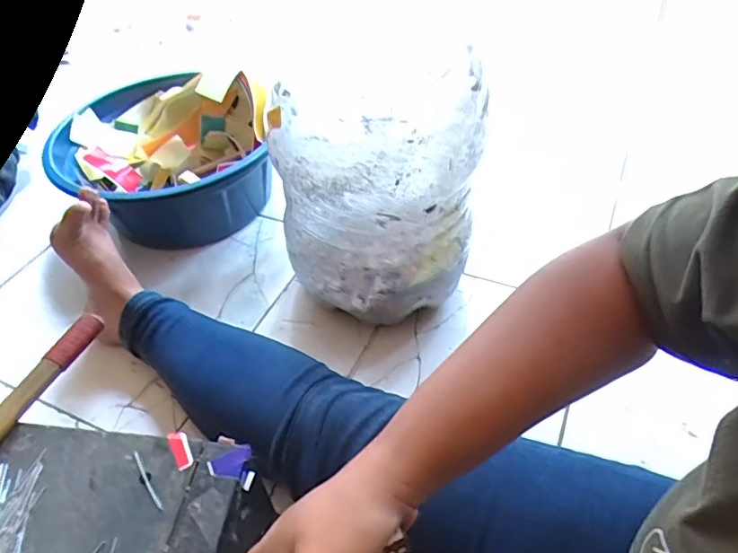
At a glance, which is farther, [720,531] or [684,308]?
[684,308]

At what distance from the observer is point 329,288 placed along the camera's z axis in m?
0.651

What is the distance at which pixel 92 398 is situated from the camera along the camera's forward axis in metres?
0.660

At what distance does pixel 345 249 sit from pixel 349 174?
11.3cm

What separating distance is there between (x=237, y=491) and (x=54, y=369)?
0.187 m

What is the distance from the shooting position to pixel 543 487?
15.96 inches

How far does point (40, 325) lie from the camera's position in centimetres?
73.6

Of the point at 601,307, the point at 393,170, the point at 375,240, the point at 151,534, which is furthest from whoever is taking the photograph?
the point at 375,240

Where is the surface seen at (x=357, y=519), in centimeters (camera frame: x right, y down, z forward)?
(-0.6, 12.3, 27.3)

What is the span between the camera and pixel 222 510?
1.168 ft

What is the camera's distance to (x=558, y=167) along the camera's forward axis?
0.777 m

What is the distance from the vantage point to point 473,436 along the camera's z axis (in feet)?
0.973

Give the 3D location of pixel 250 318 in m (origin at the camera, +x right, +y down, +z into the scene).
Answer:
(-0.162, 0.057, 0.733)

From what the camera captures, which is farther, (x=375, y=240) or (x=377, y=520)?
(x=375, y=240)

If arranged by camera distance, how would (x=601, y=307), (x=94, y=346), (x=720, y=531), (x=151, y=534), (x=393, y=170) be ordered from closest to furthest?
(x=720, y=531), (x=601, y=307), (x=151, y=534), (x=393, y=170), (x=94, y=346)

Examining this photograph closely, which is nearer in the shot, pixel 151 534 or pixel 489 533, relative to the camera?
pixel 151 534

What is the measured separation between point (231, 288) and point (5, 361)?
0.984 feet

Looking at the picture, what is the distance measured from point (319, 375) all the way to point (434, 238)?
7.83 inches

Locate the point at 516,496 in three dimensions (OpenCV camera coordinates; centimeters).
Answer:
(11.0, 16.4, 40.2)

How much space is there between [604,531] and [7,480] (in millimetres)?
421

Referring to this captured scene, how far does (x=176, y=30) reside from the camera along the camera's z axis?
1.564 m

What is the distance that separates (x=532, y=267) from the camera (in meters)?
1.062

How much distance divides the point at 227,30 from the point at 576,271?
60.62 inches
